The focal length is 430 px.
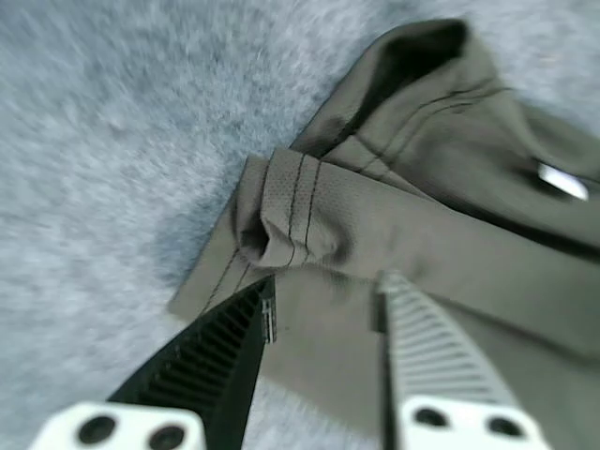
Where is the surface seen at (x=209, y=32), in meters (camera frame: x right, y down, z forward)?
(-0.027, -0.062, 0.139)

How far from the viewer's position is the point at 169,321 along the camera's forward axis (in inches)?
6.60

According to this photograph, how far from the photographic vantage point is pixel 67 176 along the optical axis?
14.9 centimetres

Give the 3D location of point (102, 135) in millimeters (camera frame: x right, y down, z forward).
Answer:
(-65, -29, 146)

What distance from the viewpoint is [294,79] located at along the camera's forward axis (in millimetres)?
145

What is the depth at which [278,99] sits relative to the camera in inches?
5.78

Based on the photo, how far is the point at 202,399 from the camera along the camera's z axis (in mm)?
83

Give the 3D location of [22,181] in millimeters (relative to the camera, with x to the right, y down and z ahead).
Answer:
(-94, -14, 149)

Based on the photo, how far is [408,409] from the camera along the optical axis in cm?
7.5

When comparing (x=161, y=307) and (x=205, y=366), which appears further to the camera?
(x=161, y=307)

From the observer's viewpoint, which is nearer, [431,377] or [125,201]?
[431,377]

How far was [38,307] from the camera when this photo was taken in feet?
0.531

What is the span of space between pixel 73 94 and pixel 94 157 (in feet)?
0.070

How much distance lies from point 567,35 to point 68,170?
17.8cm

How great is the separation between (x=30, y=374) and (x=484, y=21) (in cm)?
21.4

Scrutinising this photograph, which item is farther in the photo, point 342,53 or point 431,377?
point 342,53

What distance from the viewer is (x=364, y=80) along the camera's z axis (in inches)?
5.69

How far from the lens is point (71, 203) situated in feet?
0.498

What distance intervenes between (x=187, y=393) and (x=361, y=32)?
4.76 inches
